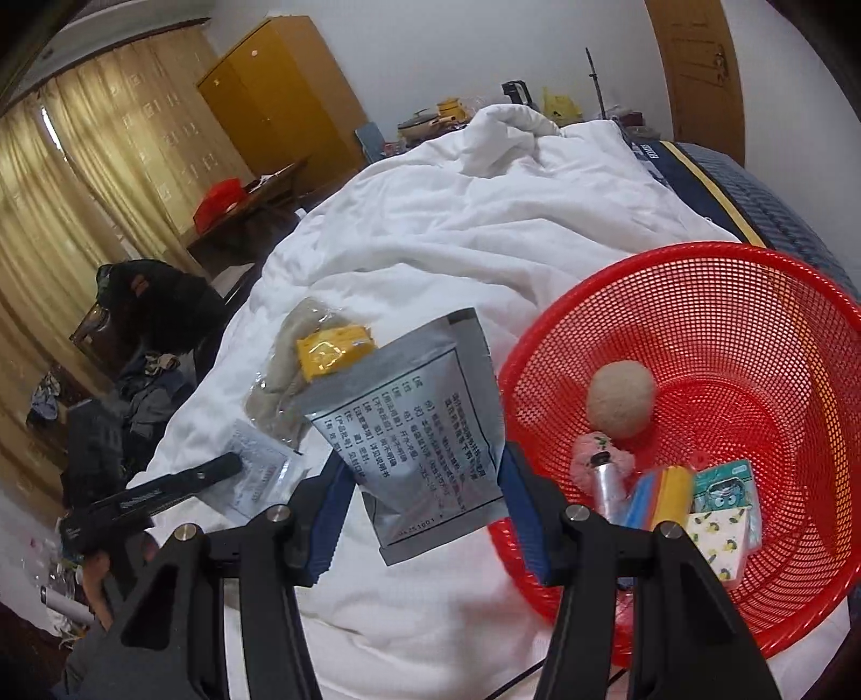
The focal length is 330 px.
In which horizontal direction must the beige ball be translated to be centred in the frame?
left
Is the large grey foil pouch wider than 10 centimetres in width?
No.
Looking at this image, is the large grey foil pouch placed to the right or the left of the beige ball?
left
